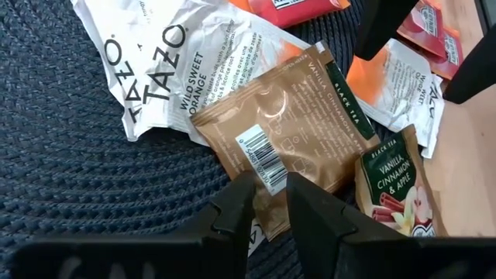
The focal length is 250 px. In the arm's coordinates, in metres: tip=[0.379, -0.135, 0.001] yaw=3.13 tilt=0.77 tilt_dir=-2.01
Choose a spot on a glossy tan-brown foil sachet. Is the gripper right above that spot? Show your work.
Glossy tan-brown foil sachet: pixel (287, 139)
Going straight down, the gripper lands at: (273, 185)
Error right in the image ≈ -0.001 m
Error up in the image ≈ 0.015 m
Image right, in the arm's axes = (cos(yaw), sin(yaw)) = (cos(3.13), sin(3.13)) = (-1.000, 0.012)
Image up, in the arm's axes = (-sin(yaw), cos(yaw)) = (-0.012, -1.000)
Move = error right × image right + error up × image up = -0.001 × (-1.000, 0.012) + 0.015 × (-0.012, -1.000) = (0.001, -0.015) m
New position = tip + move = (0.379, -0.135) + (0.001, -0.015) = (0.380, -0.150) m
Length of the move = √(0.001² + (-0.015)²) = 0.015 m
Lined up (within 0.02 m)? 0.015 < 0.02, so yes
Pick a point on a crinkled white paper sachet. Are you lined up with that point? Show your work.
Crinkled white paper sachet: pixel (174, 66)
Going straight down, the gripper lands at: (273, 185)
Error right in the image ≈ -0.046 m
Error up in the image ≈ 0.036 m
Image right, in the arm's axes = (cos(yaw), sin(yaw)) = (cos(3.13), sin(3.13)) = (-1.000, 0.012)
Image up, in the arm's axes = (-sin(yaw), cos(yaw)) = (-0.012, -1.000)
Move = error right × image right + error up × image up = -0.046 × (-1.000, 0.012) + 0.036 × (-0.012, -1.000) = (0.046, -0.037) m
New position = tip + move = (0.379, -0.135) + (0.046, -0.037) = (0.425, -0.172) m
Length of the move = √(0.046² + (-0.037)²) = 0.059 m
Lined up (within 0.02 m)? 0.059 ≥ 0.02, so no
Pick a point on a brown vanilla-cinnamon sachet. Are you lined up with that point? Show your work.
Brown vanilla-cinnamon sachet: pixel (395, 186)
Going straight down, the gripper lands at: (273, 185)
Error right in the image ≈ 0.059 m
Error up in the image ≈ 0.001 m
Image right, in the arm's axes = (cos(yaw), sin(yaw)) = (cos(3.13), sin(3.13)) = (-1.000, 0.012)
Image up, in the arm's axes = (-sin(yaw), cos(yaw)) = (-0.012, -1.000)
Move = error right × image right + error up × image up = 0.059 × (-1.000, 0.012) + 0.001 × (-0.012, -1.000) = (-0.059, 0.000) m
New position = tip + move = (0.379, -0.135) + (-0.059, 0.000) = (0.320, -0.135) m
Length of the move = √((-0.059)² + 0.000²) = 0.059 m
Lined up (within 0.02 m)? 0.059 ≥ 0.02, so no
